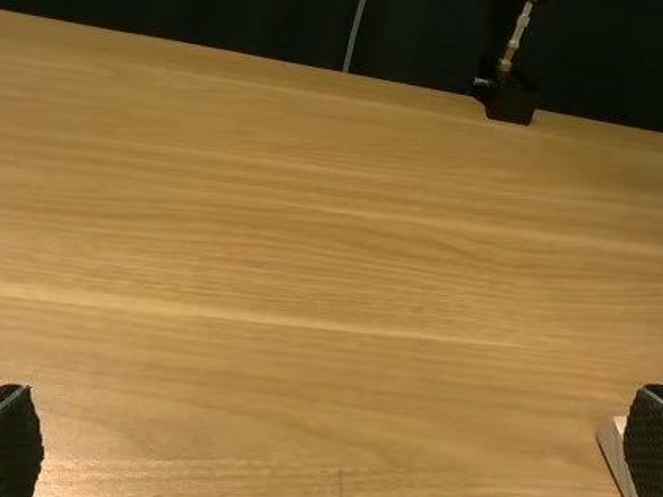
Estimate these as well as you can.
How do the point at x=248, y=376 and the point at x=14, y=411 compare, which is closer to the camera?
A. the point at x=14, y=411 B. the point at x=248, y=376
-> A
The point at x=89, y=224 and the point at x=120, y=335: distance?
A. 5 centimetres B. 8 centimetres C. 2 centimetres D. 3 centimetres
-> B
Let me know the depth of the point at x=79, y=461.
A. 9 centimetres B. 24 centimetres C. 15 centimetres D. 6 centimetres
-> B
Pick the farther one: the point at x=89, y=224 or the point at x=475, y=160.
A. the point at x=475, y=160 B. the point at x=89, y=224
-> A
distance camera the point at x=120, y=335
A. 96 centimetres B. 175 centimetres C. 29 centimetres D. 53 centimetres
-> C
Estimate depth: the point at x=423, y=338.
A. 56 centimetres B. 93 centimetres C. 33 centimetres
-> C
